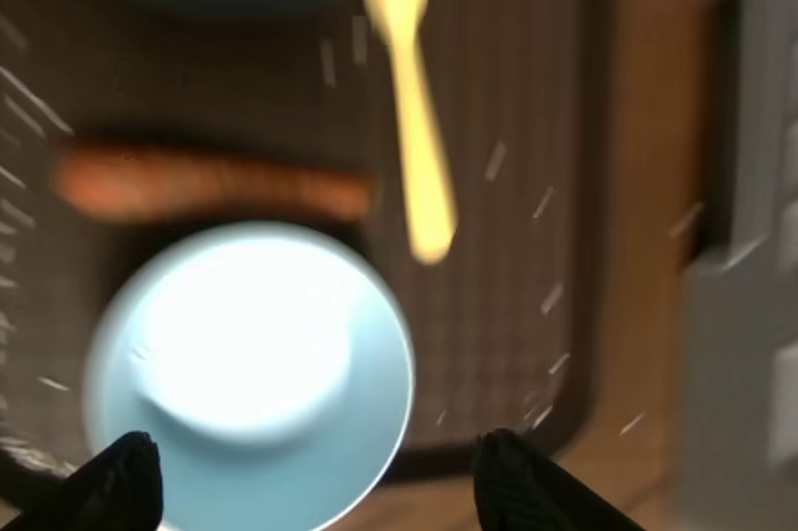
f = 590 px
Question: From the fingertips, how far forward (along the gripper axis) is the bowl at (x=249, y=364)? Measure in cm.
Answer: 14.1 centimetres

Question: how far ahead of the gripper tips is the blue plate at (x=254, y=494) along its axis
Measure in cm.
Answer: 10.7 centimetres

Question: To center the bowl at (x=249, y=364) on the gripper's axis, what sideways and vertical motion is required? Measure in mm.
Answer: Left: 27 millimetres / down: 86 millimetres

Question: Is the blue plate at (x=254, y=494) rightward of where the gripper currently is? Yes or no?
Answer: No

